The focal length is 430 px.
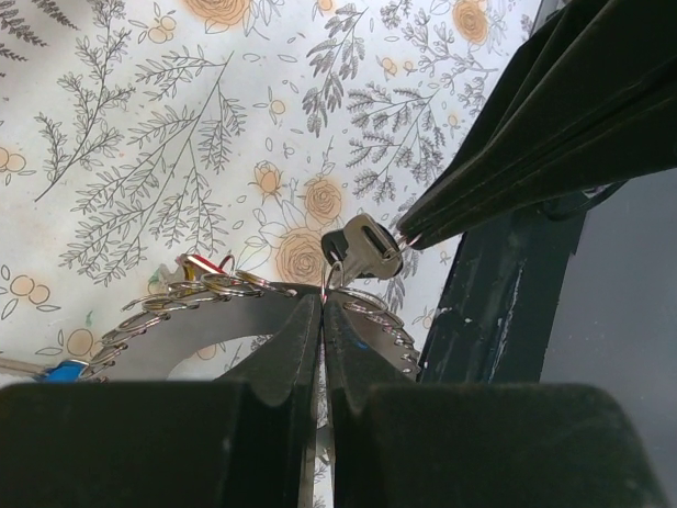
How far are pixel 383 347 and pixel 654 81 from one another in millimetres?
127

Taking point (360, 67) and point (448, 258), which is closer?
point (360, 67)

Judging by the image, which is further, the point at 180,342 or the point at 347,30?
the point at 347,30

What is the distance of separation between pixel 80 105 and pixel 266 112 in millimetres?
101

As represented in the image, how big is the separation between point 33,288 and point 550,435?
0.228m

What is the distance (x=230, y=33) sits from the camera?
257mm

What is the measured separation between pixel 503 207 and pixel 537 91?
3.1 cm

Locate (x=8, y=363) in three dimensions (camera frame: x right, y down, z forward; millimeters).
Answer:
(-150, 50, 188)

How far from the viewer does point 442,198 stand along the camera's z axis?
12.8cm

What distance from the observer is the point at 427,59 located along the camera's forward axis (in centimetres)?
33.5

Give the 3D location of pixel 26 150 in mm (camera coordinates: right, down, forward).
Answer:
(-149, -49, 200)

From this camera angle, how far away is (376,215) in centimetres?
29.7

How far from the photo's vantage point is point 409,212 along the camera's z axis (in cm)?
14.1

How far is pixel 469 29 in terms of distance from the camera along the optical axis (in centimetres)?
36.3

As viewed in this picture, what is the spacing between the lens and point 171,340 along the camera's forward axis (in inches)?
5.99

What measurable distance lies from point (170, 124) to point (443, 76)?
0.715 feet

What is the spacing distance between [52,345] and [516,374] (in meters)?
0.321

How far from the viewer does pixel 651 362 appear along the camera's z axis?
1.486 feet

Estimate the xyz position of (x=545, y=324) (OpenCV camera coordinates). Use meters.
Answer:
(0.178, 0.060, 0.373)

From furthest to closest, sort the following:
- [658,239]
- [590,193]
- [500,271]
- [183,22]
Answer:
[658,239] → [590,193] → [500,271] → [183,22]

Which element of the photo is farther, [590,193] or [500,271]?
[590,193]

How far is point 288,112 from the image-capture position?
27.1 centimetres

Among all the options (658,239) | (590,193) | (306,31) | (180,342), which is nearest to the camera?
(180,342)
